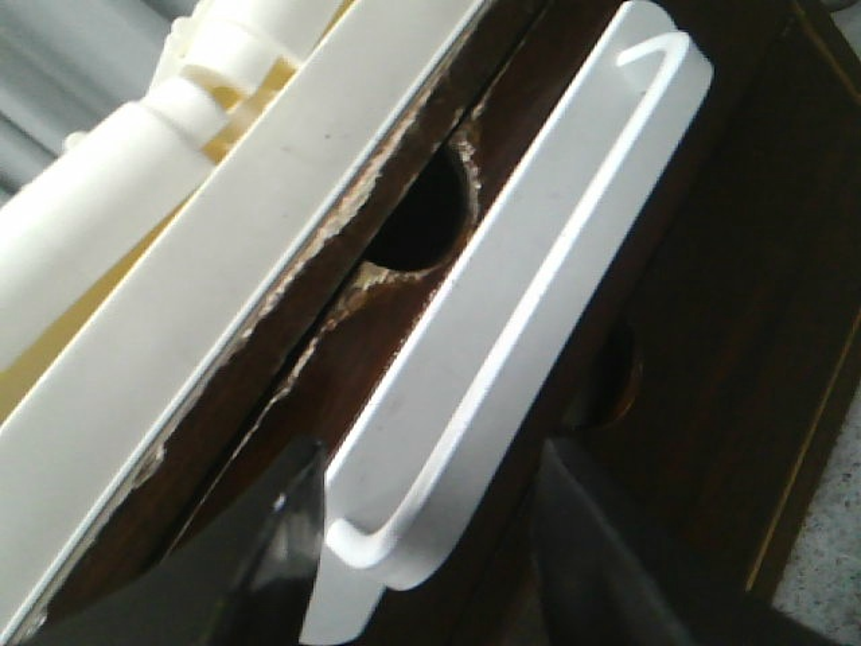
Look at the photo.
**Question:** Lateral shift needed to align the end effector with the white bar at pixel <511, 310>?
**Answer:** 0.023 m to the right.

**Question:** Measured only along the gripper's pointing direction, how far away from the fingertips is the white bar at pixel <511, 310>?
**Answer:** 0.065 m.

